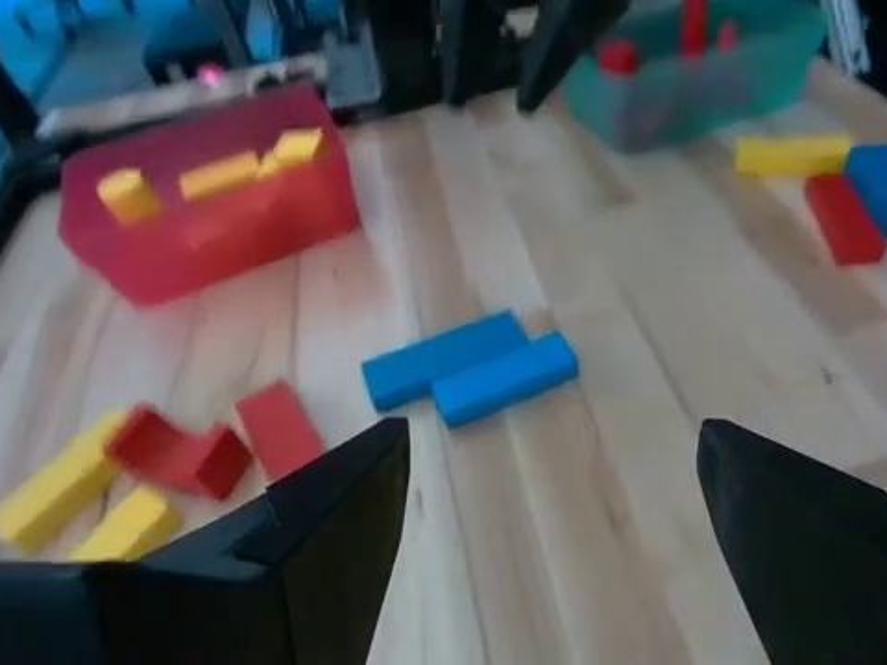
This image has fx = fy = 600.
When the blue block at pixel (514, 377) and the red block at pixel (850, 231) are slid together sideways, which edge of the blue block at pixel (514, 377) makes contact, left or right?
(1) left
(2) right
2
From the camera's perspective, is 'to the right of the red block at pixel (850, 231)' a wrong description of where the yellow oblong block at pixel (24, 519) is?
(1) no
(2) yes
2
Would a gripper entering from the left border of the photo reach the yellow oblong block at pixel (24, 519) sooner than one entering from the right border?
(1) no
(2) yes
2
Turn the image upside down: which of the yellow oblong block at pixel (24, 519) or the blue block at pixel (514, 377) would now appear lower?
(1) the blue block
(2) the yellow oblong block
1
